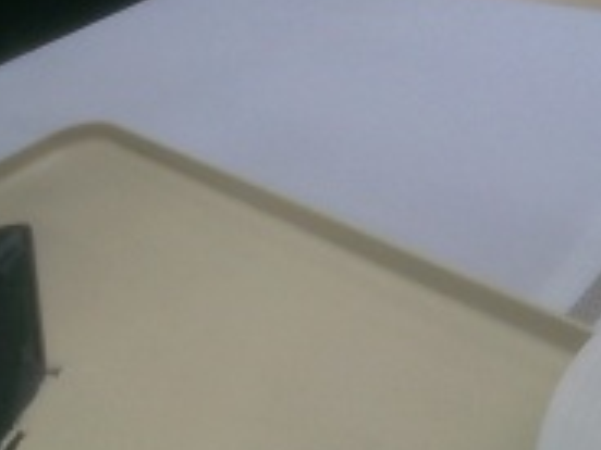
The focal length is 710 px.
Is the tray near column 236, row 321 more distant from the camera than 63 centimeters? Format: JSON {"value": false}
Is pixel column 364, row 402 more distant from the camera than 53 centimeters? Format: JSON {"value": false}
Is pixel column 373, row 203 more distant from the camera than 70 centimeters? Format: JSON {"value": false}
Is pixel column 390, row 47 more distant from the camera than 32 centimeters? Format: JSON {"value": true}
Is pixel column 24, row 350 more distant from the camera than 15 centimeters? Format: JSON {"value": false}
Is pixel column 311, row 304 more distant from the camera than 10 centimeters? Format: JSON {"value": true}
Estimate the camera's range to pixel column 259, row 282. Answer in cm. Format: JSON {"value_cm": 32.6}
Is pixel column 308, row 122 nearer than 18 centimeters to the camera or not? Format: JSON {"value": false}
